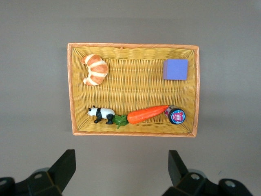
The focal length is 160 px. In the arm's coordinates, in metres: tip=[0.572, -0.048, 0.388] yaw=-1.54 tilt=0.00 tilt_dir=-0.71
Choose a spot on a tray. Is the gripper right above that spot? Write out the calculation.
Tray: pixel (70, 90)
Spot straight below the gripper: (128, 108)
Offset right in the image ≈ -0.175 m
Offset up in the image ≈ 0.066 m
Image right, in the arm's axes = (cos(yaw), sin(yaw)) = (cos(-1.54), sin(-1.54)) = (0.031, -1.000)
Image up, in the arm's axes = (-sin(yaw), cos(yaw)) = (1.000, 0.031)
Move = offset right · image right + offset up · image up = -0.175 · (0.031, -1.000) + 0.066 · (1.000, 0.031) = (0.061, 0.177) m
Target = tip + move = (0.572, -0.048) + (0.061, 0.177) = (0.633, 0.129) m
Distance to move = √(0.061² + 0.177²) = 0.187 m
Lined up (within 0.02 m)? 0.187 ≥ 0.02, so no
